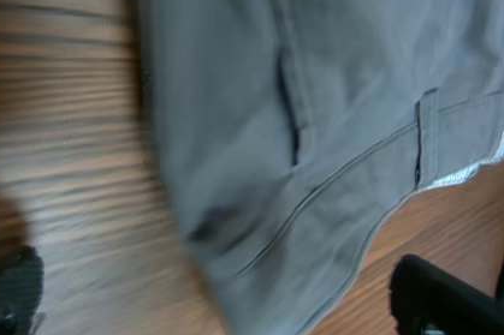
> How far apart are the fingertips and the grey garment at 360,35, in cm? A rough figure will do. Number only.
10
